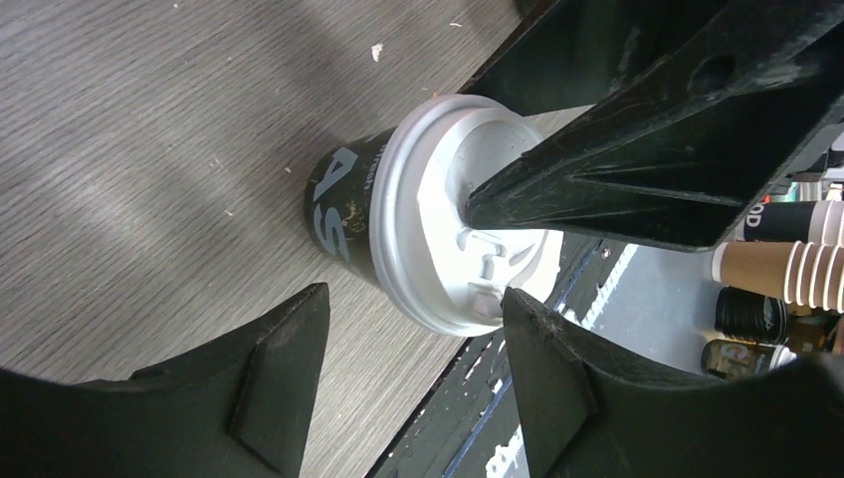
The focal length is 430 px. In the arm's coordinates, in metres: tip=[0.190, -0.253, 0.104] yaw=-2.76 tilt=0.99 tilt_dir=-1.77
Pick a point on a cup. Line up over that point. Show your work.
Cup: at (391, 184)
Where the gripper would land: (414, 293)
Error right in the picture ≈ -0.011 m
Error up in the picture ≈ 0.037 m
Picture right, in the arm's axes = (cos(yaw), sin(yaw)) = (cos(-2.76), sin(-2.76)) = (-0.928, -0.372)
Picture up, in the arm's axes = (-sin(yaw), cos(yaw)) = (0.372, -0.928)
Move = error right * picture right + error up * picture up = -0.011 * (-0.928, -0.372) + 0.037 * (0.372, -0.928) = (0.024, -0.030) m
Goal = tip + move = (0.190, -0.253) + (0.024, -0.030) = (0.214, -0.283) m
Distance to move = sqrt(0.024^2 + (-0.030)^2) = 0.038 m
Already lined up (within 0.02 m)? 0.038 >= 0.02, so no
